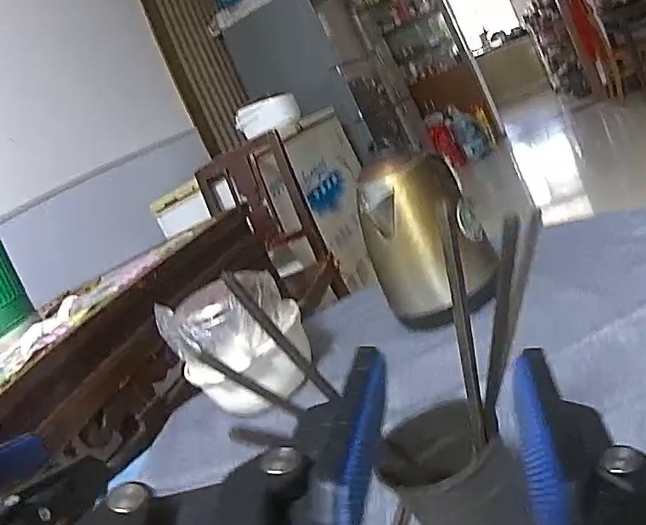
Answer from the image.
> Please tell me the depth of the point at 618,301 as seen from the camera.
Approximately 18.2 inches
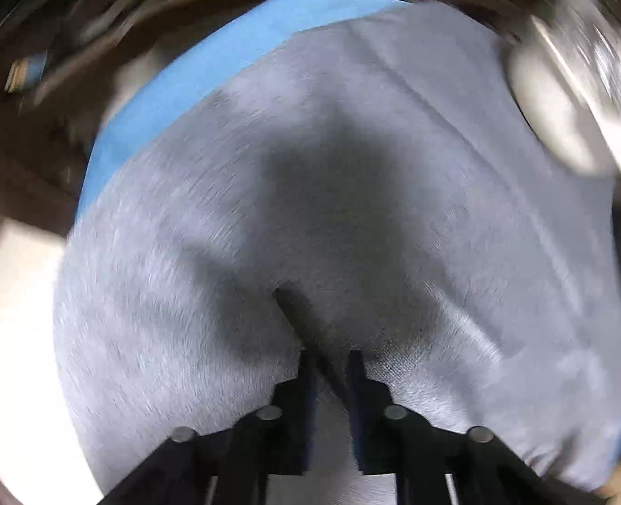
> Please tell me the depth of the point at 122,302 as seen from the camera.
Approximately 3.9 inches
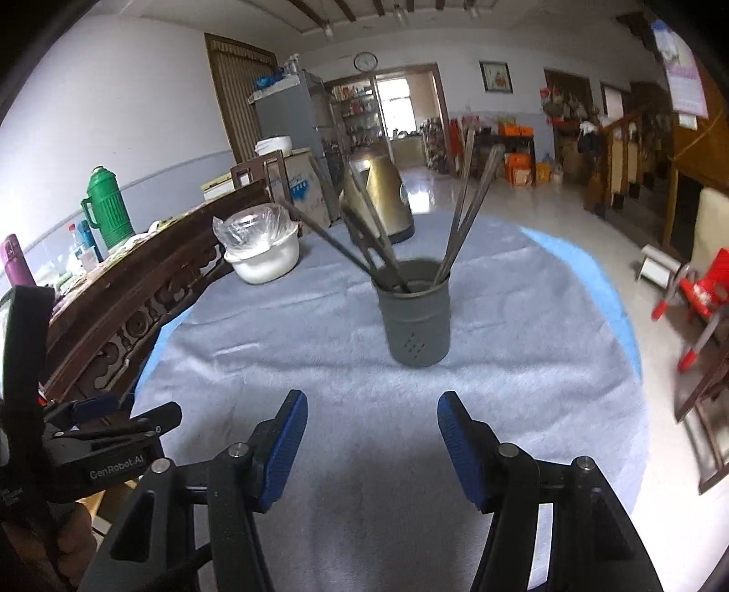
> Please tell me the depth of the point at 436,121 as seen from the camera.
Approximately 143.5 inches
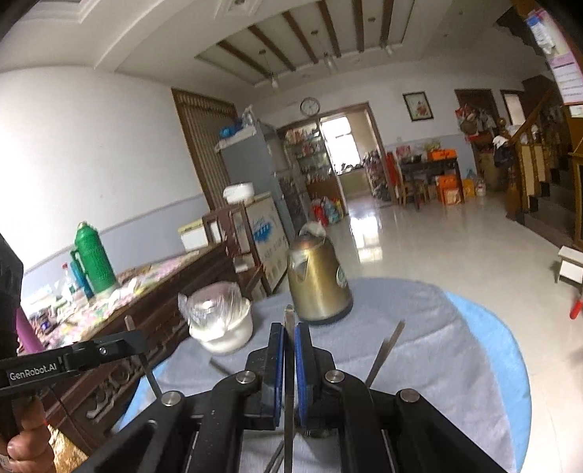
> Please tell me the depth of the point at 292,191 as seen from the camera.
Approximately 136.4 inches
